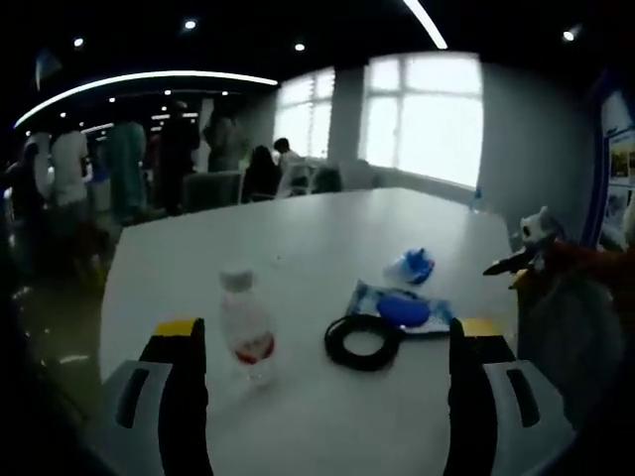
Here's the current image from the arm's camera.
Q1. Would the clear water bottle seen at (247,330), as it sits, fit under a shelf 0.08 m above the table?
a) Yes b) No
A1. b

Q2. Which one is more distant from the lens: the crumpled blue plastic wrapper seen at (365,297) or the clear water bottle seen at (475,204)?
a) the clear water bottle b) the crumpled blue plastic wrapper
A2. a

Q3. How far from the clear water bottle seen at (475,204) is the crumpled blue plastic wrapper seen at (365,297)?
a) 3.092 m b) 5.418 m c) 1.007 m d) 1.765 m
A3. d

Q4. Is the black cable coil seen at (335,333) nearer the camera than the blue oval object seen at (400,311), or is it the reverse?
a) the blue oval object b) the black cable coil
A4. b

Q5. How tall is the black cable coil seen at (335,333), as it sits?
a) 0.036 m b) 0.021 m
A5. b

